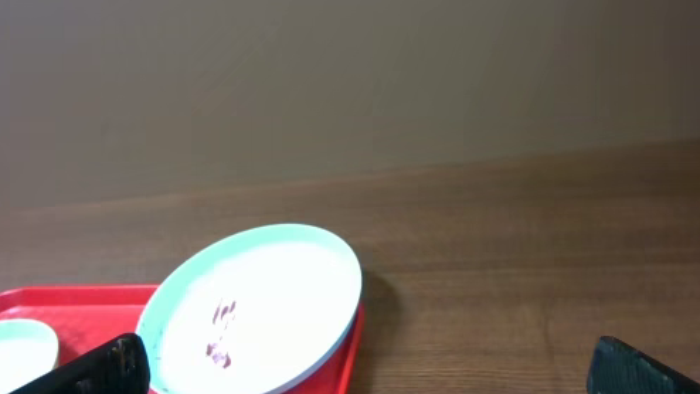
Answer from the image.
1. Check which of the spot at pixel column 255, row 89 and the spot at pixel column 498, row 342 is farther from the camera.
the spot at pixel column 255, row 89
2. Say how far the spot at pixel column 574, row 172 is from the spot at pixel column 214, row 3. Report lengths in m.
0.480 m
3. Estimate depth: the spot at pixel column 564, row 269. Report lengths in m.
0.387 m
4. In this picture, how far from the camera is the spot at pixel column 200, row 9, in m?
0.564 m
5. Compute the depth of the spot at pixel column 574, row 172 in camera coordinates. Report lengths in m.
0.537 m
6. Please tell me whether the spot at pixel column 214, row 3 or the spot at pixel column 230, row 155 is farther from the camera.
the spot at pixel column 230, row 155
